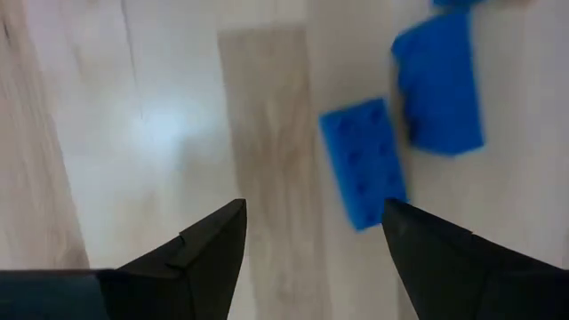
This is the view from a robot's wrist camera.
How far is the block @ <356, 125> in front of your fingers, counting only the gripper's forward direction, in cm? About 4.3 centimeters.
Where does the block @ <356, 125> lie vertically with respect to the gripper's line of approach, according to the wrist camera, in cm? 2.4 centimeters up.
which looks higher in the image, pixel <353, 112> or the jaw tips Pixel <353, 112>.
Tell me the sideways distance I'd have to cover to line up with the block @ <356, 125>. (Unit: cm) 2.4 centimeters to the right.
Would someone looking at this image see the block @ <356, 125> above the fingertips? Yes.
